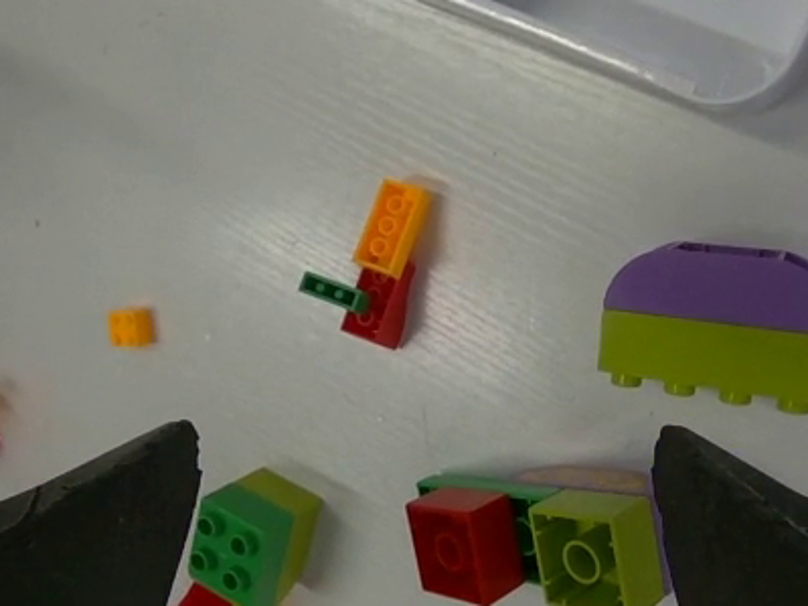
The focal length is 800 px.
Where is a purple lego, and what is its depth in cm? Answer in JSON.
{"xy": [689, 280], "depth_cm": 22.4}
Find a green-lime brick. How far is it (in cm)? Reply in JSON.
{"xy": [594, 538], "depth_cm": 23.3}
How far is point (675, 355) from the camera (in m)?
0.230
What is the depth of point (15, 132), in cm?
36.6
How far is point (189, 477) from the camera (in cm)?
14.6
